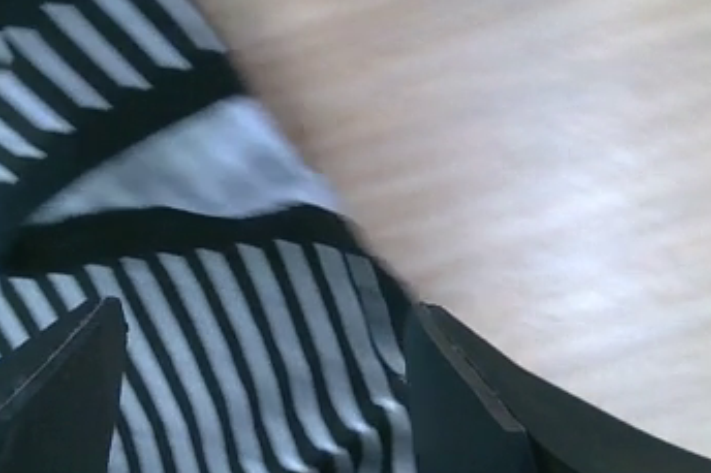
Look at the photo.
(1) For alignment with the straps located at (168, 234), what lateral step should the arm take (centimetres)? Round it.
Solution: Probably 2 cm left.
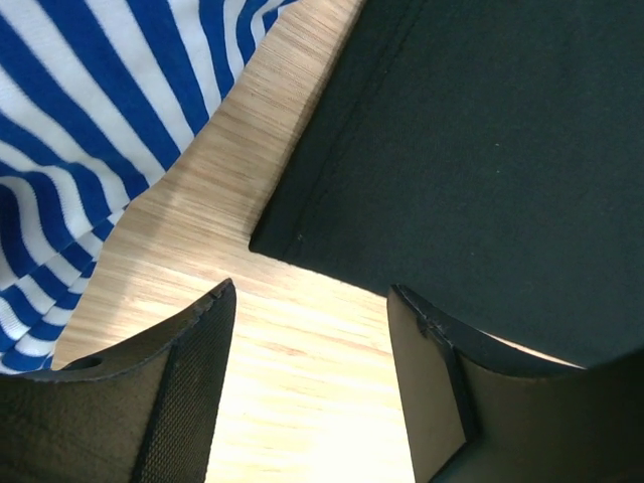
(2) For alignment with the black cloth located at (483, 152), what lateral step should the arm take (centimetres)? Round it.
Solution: Probably 8 cm right.
